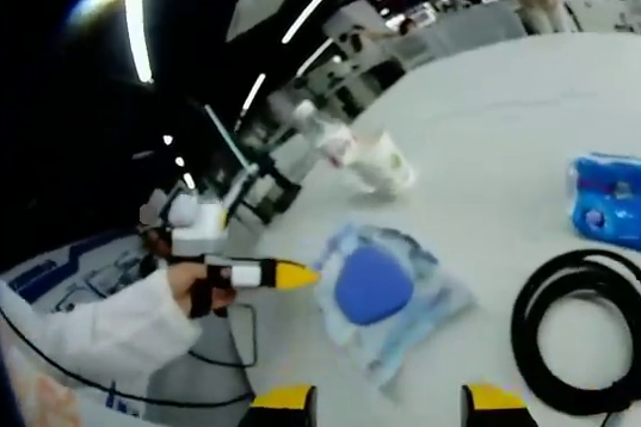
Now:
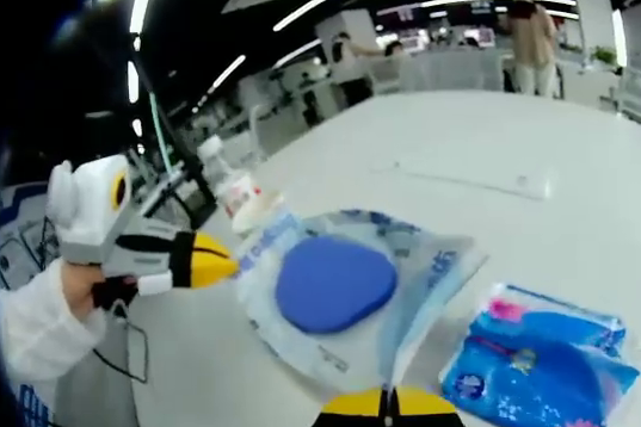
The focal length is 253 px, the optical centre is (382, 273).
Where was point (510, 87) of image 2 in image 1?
[530, 31]
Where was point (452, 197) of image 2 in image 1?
[523, 113]
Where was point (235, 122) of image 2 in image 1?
[278, 134]
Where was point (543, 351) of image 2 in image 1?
[634, 179]
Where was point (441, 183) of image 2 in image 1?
[508, 107]
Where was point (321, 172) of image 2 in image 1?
[398, 129]
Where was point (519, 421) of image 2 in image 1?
[638, 239]
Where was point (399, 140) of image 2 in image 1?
[456, 90]
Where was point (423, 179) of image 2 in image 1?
[492, 108]
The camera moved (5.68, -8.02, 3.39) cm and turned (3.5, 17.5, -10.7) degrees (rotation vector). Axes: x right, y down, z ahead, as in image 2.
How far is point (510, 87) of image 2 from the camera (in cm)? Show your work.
In image 1: (530, 31)
Lens distortion: too large to triangulate
Estimated depth: about 185.6 cm
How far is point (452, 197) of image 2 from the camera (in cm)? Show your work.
In image 1: (523, 113)
Lens distortion: too large to triangulate
Estimated depth: about 29.2 cm
